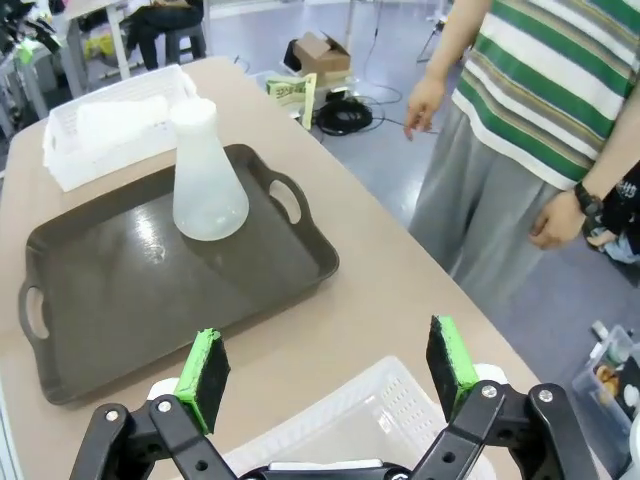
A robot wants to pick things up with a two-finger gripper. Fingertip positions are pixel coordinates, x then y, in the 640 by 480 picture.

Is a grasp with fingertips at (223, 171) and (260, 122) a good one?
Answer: No

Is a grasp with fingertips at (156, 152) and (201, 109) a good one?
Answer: Yes

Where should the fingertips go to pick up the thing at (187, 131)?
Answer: [[165, 144], [228, 127]]

